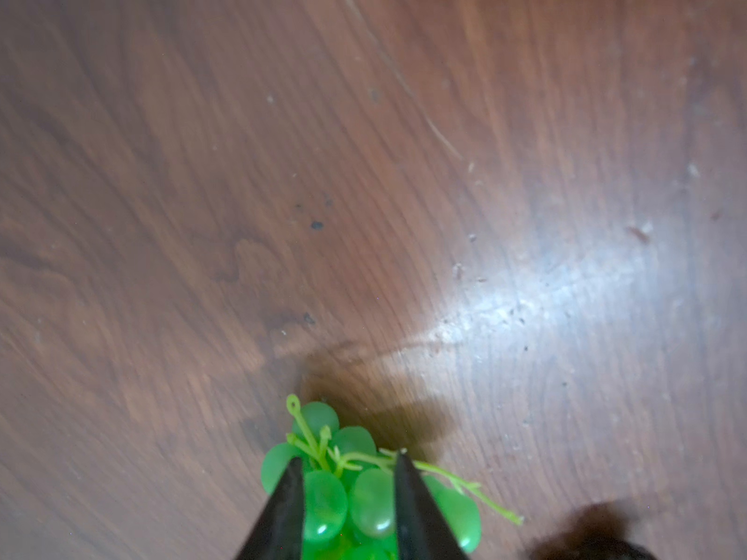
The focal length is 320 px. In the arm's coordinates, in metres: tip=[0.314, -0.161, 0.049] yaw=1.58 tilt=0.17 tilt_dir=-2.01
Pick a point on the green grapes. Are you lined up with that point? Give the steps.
Green grapes: at (327, 504)
Where the gripper would land: (363, 388)
Offset right in the picture ≈ -0.006 m
Offset up in the picture ≈ -0.012 m
Picture right, in the arm's axes = (cos(yaw), sin(yaw)) = (cos(1.58), sin(1.58)) = (-0.009, 1.000)
Picture up, in the arm's axes = (-sin(yaw), cos(yaw)) = (-1.000, -0.009)
Move = offset right × picture right + offset up × picture up = -0.006 × (-0.009, 1.000) + (-0.012) × (-1.000, -0.009) = (0.012, -0.006) m
Goal = tip + move = (0.314, -0.161) + (0.012, -0.006) = (0.326, -0.167) m
Distance to move = √(0.012² + (-0.006)²) = 0.013 m
Lined up (within 0.02 m)? 0.013 < 0.02, so yes
